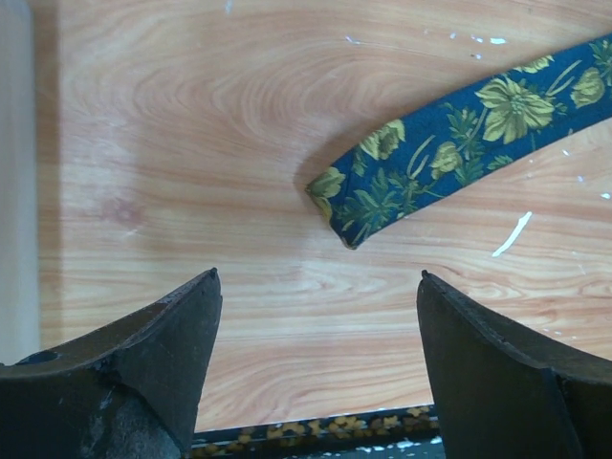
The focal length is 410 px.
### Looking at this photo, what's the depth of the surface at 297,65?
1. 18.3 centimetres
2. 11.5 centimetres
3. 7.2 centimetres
1

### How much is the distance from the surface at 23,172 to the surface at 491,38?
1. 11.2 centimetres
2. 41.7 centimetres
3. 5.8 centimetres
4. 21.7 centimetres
4

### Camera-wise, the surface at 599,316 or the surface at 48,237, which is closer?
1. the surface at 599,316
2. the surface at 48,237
2

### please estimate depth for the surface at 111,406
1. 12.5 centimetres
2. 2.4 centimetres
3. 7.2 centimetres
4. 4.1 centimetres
3

